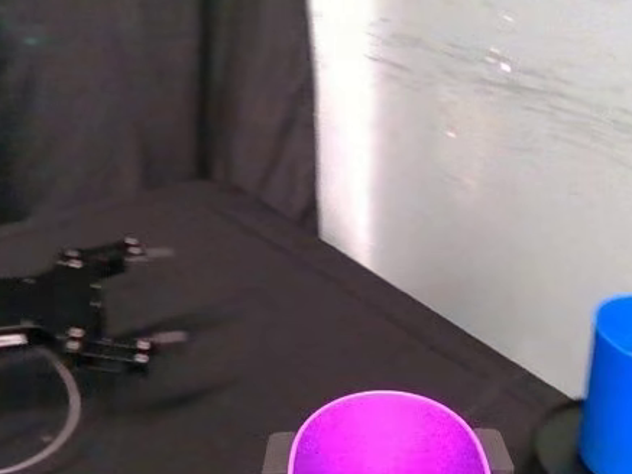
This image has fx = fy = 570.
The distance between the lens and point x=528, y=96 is 29 inches.
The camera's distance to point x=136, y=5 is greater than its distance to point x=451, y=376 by 11 inches.
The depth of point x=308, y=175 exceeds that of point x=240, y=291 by 13 inches.
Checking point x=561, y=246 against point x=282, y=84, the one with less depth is point x=561, y=246.
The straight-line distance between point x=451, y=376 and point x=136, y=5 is 24 inches.
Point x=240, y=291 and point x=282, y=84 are 16 inches apart.
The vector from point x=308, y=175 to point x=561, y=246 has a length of 16 inches.
